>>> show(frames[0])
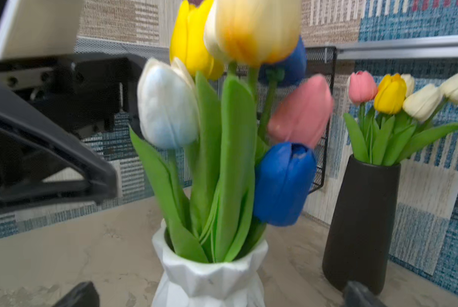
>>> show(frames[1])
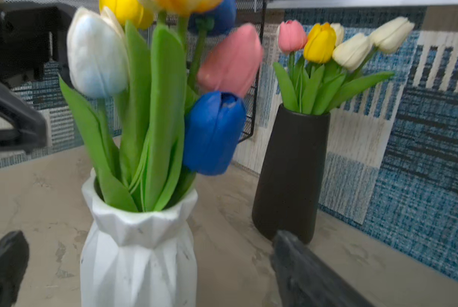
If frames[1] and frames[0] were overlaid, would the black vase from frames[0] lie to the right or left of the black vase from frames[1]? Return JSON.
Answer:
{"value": "right"}
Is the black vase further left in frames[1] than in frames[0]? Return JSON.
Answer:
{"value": "yes"}
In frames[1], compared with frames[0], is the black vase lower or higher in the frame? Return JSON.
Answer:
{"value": "higher"}
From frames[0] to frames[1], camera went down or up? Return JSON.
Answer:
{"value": "down"}
